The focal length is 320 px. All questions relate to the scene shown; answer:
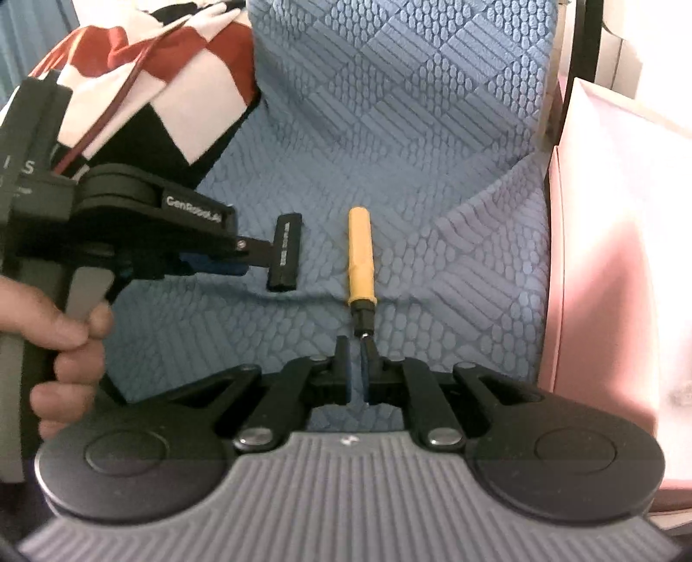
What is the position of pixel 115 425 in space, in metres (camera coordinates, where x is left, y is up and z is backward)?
(0.051, -0.032, -0.049)

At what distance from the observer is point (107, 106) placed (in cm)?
21.4

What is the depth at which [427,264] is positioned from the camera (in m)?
0.25

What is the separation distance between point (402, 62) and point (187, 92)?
9.93 inches

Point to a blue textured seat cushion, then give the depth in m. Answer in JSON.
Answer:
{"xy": [390, 129], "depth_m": 0.356}

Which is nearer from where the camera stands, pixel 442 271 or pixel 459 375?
pixel 459 375

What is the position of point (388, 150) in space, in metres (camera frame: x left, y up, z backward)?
(-0.041, 0.148, -0.356)

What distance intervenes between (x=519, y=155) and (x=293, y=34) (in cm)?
30.9

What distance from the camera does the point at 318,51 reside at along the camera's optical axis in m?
0.32

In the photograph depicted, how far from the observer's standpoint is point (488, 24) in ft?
0.74

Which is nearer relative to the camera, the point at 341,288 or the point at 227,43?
the point at 341,288

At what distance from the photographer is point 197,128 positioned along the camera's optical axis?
0.33 m

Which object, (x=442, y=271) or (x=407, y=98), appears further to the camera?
(x=407, y=98)

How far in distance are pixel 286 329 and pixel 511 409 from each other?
0.19m

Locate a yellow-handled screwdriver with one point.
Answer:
(360,258)

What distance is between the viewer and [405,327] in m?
0.22

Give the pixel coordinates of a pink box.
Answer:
(606,260)

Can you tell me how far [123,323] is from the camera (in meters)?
0.25

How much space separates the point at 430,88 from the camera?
31.1 centimetres

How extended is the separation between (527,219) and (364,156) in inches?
7.72
